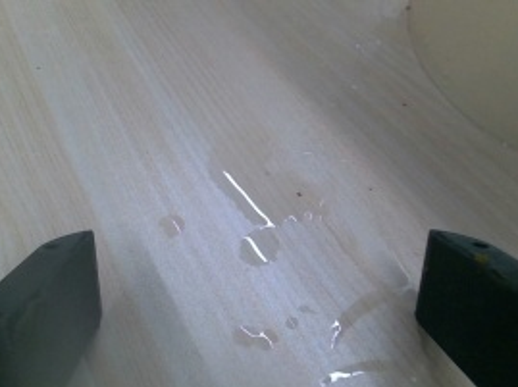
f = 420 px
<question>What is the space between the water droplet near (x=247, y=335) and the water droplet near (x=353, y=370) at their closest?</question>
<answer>1.3 centimetres</answer>
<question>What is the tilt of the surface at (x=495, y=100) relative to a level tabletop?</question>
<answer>87°</answer>
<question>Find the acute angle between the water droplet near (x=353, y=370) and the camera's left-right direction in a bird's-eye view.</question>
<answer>16°</answer>
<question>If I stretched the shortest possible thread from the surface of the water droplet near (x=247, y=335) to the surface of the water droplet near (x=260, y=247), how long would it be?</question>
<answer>1.7 centimetres</answer>
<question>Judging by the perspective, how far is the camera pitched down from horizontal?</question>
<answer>55°</answer>
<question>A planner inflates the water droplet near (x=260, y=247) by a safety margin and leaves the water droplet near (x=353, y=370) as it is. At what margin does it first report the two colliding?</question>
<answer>3.1 centimetres</answer>
